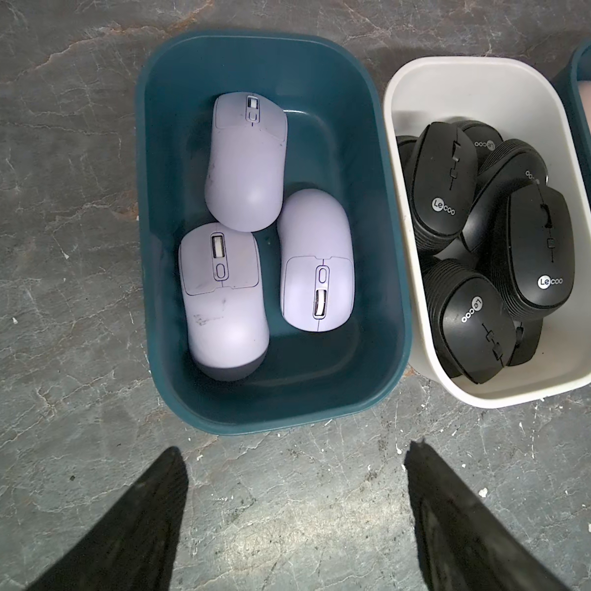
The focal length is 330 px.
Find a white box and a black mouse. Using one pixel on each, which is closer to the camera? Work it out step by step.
White box: at (497, 91), depth ≈ 28.8 cm
Black mouse: at (442, 163), depth ≈ 25.0 cm
Compare the depths: 25.0 < 28.8
Answer: black mouse
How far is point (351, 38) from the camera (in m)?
0.32
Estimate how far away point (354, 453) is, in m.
0.27
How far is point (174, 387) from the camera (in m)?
0.19
